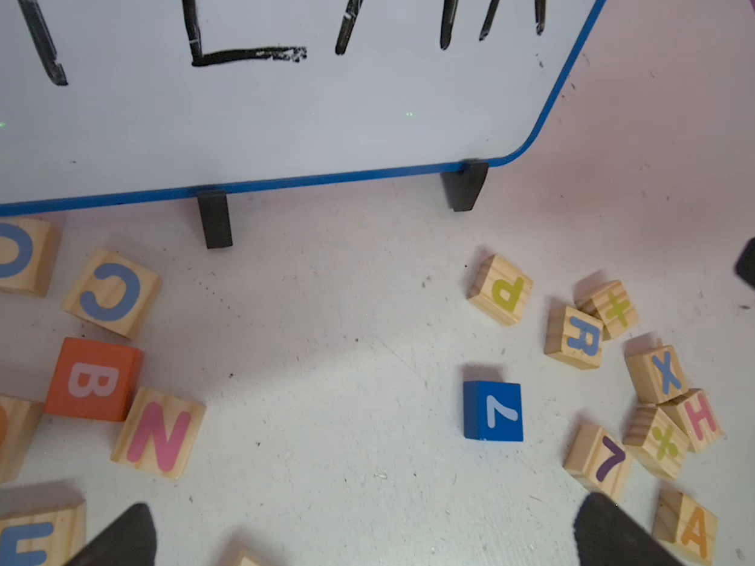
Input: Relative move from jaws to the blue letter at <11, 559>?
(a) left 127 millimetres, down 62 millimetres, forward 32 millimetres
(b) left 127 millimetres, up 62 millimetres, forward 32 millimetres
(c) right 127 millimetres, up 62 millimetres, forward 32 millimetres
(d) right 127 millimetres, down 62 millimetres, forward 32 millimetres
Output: (a) left 127 millimetres, down 62 millimetres, forward 32 millimetres
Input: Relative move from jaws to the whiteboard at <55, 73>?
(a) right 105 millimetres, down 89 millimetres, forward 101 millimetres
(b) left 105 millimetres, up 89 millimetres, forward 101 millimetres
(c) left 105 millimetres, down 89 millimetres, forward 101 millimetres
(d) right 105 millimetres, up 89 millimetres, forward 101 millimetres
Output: (b) left 105 millimetres, up 89 millimetres, forward 101 millimetres
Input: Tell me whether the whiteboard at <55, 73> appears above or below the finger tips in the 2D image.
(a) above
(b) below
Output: (a) above
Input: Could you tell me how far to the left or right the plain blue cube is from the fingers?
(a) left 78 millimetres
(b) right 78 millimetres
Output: (b) right 78 millimetres
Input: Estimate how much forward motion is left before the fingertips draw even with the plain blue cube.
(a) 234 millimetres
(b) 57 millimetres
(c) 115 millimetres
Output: (c) 115 millimetres
